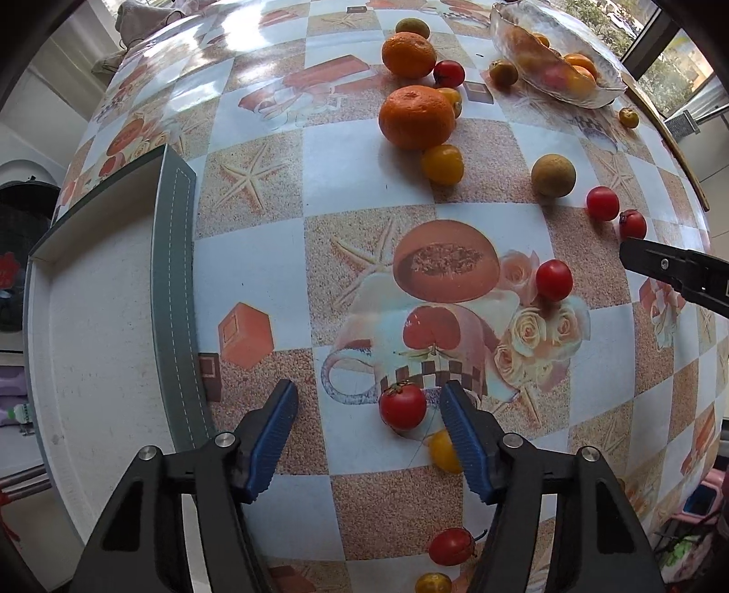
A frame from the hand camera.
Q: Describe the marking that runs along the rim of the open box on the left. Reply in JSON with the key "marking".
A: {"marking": "dashed white line"}
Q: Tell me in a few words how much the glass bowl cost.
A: Can't tell from the photo.
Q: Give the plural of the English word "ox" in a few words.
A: The plural is "oxen".
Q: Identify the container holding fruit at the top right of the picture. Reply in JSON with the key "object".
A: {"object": "clear glass bowl"}
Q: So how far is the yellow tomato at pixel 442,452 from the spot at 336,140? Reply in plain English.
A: Around 16.6 cm.
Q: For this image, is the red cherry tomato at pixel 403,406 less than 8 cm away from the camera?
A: No.
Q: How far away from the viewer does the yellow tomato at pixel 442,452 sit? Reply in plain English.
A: Maybe 10.6 cm.
